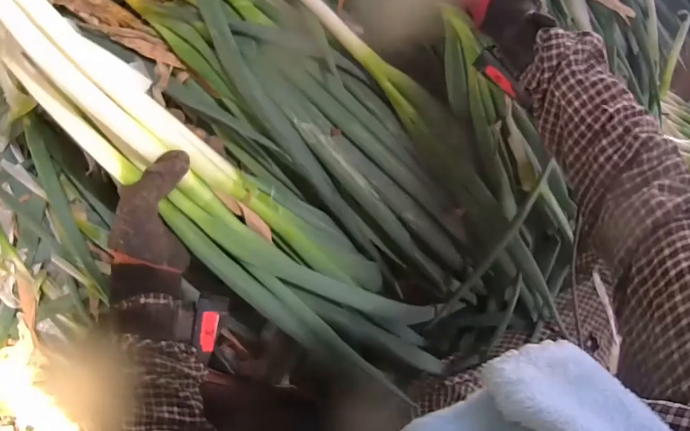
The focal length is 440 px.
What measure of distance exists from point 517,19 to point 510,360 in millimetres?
278

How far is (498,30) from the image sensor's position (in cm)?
34.6

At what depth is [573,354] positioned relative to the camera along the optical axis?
20.3 centimetres

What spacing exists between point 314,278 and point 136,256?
0.566 feet

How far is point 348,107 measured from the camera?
1.558ft

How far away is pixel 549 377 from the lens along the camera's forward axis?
0.189 m

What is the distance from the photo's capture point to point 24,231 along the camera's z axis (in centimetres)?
52.8

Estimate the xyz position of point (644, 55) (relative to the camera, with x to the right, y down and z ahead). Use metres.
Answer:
(0.534, -0.260, 0.594)

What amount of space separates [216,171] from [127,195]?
81 mm

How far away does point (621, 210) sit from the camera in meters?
0.260

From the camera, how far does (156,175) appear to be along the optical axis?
12.68 inches

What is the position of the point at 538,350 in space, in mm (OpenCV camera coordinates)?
(106, 73, 213)

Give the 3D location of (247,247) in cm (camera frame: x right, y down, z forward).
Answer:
(-8.8, 3.0, 38.9)

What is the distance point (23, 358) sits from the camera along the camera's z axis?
0.547 meters

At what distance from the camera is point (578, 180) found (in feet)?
1.047

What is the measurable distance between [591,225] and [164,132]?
1.188ft
